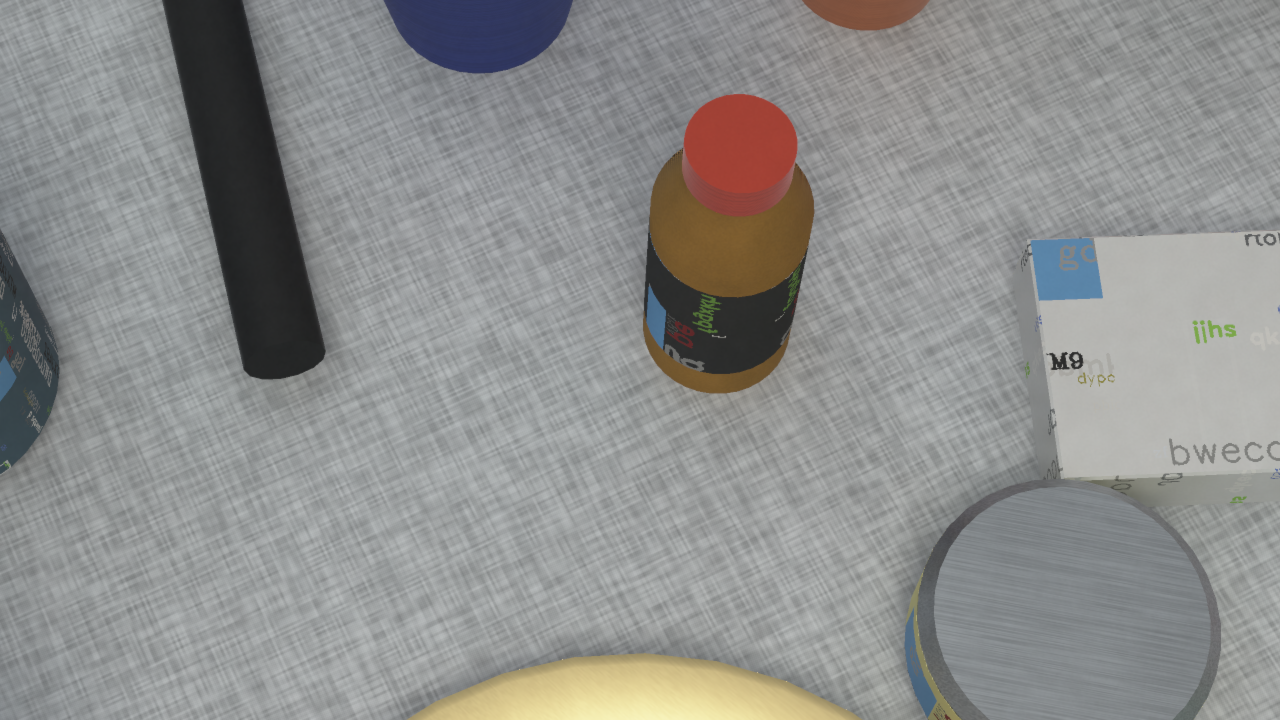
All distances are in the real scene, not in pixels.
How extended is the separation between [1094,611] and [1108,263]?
0.374ft

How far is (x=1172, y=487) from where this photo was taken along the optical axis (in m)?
0.654

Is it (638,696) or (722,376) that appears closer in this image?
(638,696)

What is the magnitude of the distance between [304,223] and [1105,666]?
280mm

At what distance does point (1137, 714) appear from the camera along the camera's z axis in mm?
607

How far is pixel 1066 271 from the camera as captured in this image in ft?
2.202

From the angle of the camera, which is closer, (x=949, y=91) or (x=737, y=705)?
(x=737, y=705)

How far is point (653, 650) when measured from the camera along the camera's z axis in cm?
64.7

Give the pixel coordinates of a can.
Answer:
[1062,612]

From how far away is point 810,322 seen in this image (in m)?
0.691

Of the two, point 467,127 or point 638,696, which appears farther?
point 467,127

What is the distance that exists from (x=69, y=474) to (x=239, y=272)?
79mm

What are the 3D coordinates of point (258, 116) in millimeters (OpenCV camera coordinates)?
(-119, -76, 692)

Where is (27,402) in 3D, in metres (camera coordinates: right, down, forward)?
(-0.178, 0.012, 0.646)

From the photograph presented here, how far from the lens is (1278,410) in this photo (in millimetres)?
654

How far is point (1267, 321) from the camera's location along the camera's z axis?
0.666m

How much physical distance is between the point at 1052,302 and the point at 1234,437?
6.6 cm

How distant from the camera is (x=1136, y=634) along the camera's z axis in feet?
2.021
